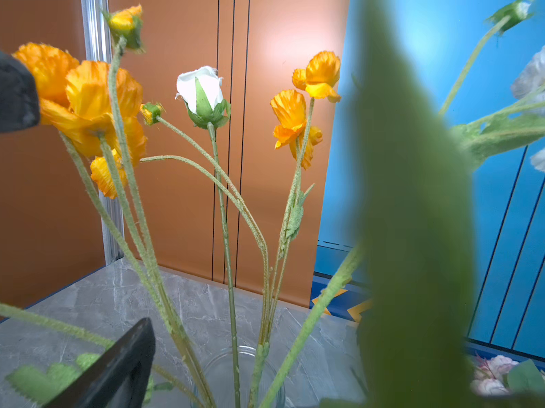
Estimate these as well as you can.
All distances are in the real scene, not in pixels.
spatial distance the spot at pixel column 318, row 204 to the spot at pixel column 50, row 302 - 25.0in
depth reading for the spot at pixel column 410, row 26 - 16.7in
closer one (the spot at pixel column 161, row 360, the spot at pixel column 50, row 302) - the spot at pixel column 161, row 360
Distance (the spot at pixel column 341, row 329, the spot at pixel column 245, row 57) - 23.6in
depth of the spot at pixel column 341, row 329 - 20.3in
